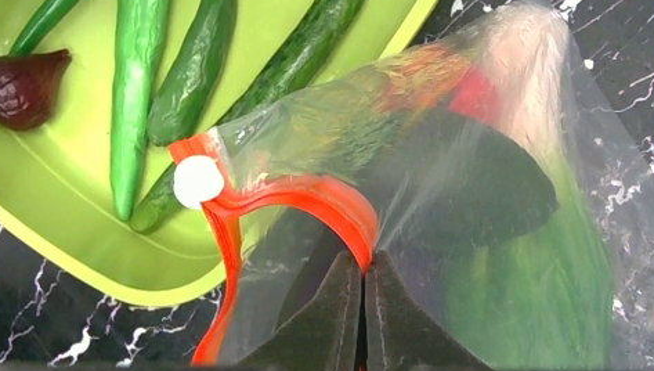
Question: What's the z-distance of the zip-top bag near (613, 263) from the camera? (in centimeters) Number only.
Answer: 35.1

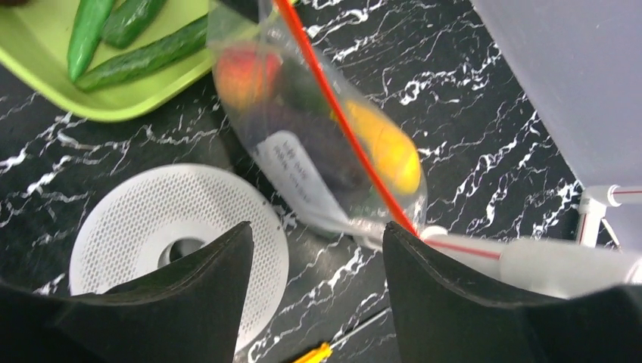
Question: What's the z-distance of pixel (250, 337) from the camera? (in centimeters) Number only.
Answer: 33.0

